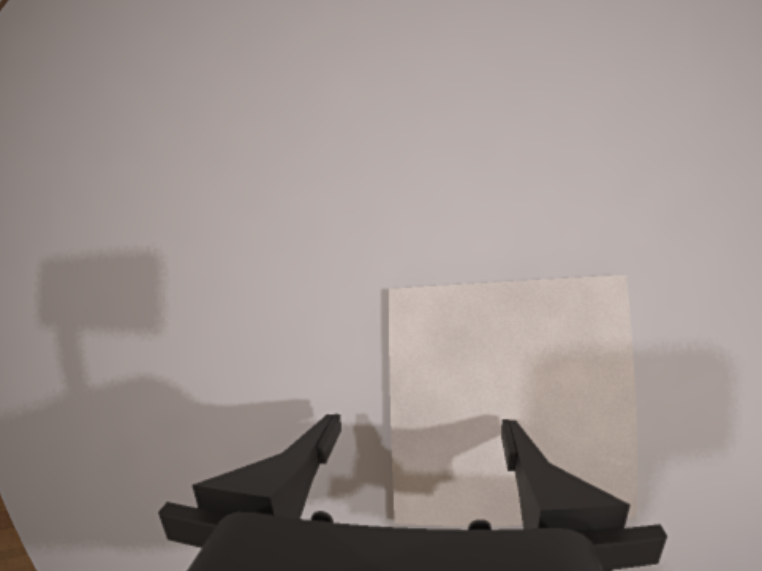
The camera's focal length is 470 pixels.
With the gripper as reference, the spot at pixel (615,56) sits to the right.
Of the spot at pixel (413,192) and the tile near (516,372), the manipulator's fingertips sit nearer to the tile near (516,372).
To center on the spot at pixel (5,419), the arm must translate left.
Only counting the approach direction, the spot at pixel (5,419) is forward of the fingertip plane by 0.04 m.
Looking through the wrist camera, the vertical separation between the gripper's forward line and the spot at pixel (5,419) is 0.05 m down.
